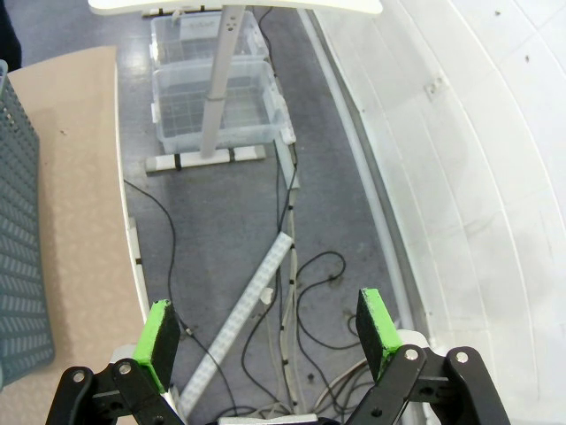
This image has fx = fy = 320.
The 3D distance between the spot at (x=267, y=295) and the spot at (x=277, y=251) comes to 171mm.
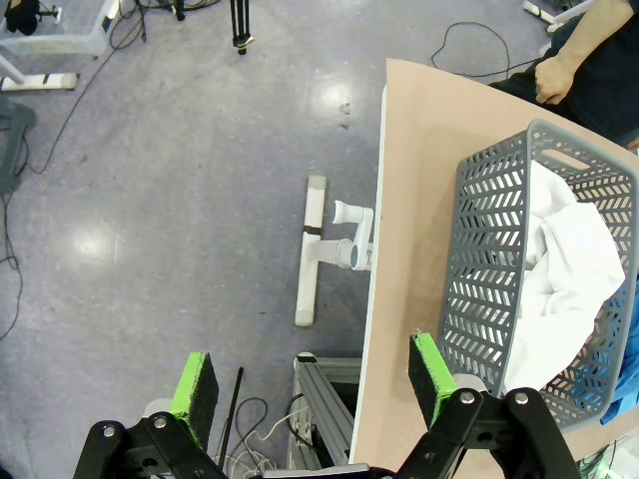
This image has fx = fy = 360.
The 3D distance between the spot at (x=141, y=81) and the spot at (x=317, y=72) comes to 654mm.
